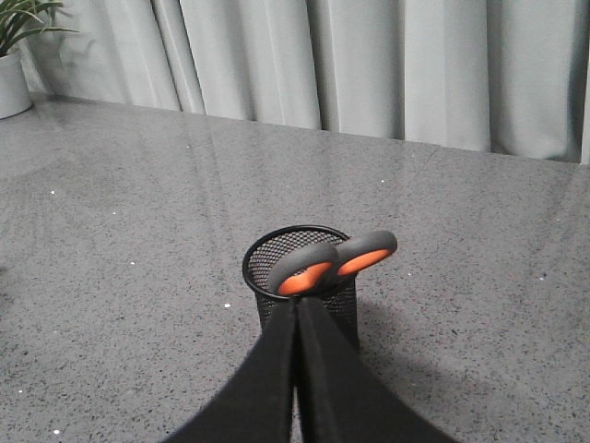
How far is the spot at [71, 149] away from the white plant pot at [11, 82]? Tell me briefly. Answer: About 37.0 centimetres, straight-line.
Of the two, the spot at [428, 177] and the white plant pot at [11, 82], which one is farther back? Answer in a sentence. Answer: The white plant pot at [11, 82] is farther.
Give the depth of the spot at [89, 67] relative to the camera. Tell me briefly. Answer: 107.7 centimetres.
camera to the spot at [519, 332] longer than camera to the spot at [462, 404]? Answer yes or no. Answer: Yes
Estimate the camera's range to the spot at [393, 376]. Tell me briefly. Answer: Maybe 35.7 centimetres.
Range to the spot at [31, 373]? Tell me briefly. Answer: Approximately 39.1 centimetres.
